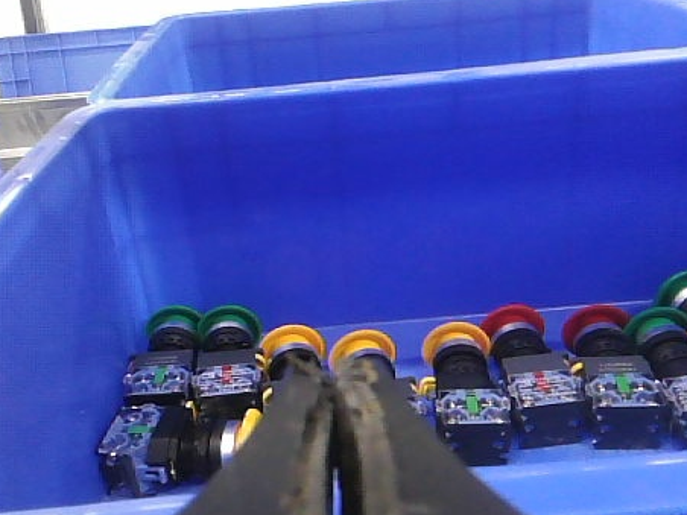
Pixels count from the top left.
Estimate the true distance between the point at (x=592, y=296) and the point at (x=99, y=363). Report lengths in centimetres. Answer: 30.4
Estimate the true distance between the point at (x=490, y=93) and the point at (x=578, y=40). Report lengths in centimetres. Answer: 36.7
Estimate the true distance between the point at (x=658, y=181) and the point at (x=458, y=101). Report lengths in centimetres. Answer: 13.5
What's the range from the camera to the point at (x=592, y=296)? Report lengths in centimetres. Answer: 48.5
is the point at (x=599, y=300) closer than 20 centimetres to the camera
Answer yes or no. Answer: No
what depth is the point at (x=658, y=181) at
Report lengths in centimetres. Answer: 45.0
